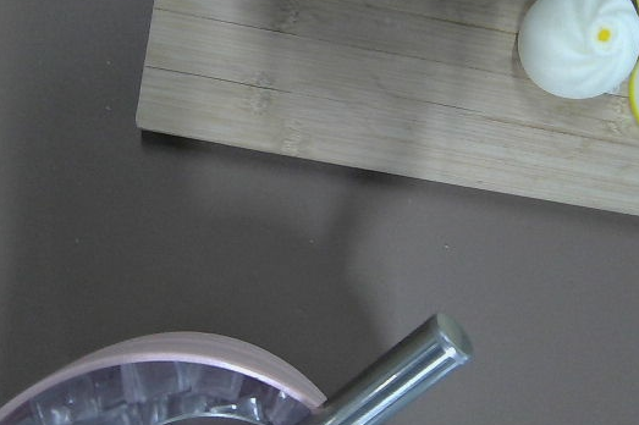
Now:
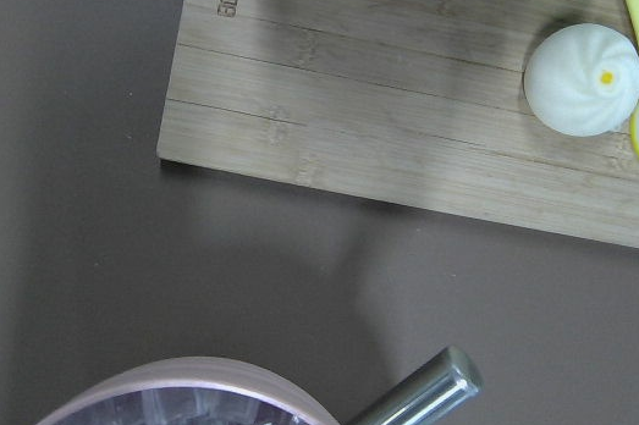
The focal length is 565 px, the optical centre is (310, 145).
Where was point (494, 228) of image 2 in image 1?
[488, 197]
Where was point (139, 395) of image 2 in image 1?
[119, 370]
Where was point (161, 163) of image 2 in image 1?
[142, 133]
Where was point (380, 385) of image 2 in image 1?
[372, 359]
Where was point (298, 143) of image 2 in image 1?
[283, 111]
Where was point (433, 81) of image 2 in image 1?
[422, 44]
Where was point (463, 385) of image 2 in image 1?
[452, 353]
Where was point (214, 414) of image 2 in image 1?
[196, 390]
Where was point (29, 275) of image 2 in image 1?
[8, 252]
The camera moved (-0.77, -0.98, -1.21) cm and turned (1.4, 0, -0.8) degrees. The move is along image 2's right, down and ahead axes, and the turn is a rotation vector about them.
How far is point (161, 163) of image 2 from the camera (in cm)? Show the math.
Match in image 1: (142, 133)
Lens distortion: small
With the camera's turn undone = (142, 133) rotated by (-1.4, 0, 0.8) degrees = (142, 144)
Disparity in x = 142 − 161 = -19 px
Pixels from centre = 142 − 310 = -168 px
Depth = (focal length × move right − pixels from centre × move ahead) ÷ disparity = (565 × (-0.77) − (-168) × (-1.21)) ÷ (-19) = (-435.05 − 203.28) ÷ (-19) = -638.33 ÷ (-19) = 33.6 cm
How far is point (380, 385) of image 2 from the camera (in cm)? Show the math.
Match in image 1: (372, 359)
Lens distortion: small
With the camera's turn undone = (372, 359) rotated by (-1.4, 0, 0.8) degrees = (369, 376)
Disparity in x = 369 − 380 = -11 px
Pixels from centre = 369 − 310 = 59 px
Depth = (focal length × move right − pixels from centre × move ahead) ÷ disparity = (565 × (-0.77) − 59 × (-1.21)) ÷ (-11) = (-435.05 − (-71.39)) ÷ (-11) = -363.66 ÷ (-11) = 33.1 cm
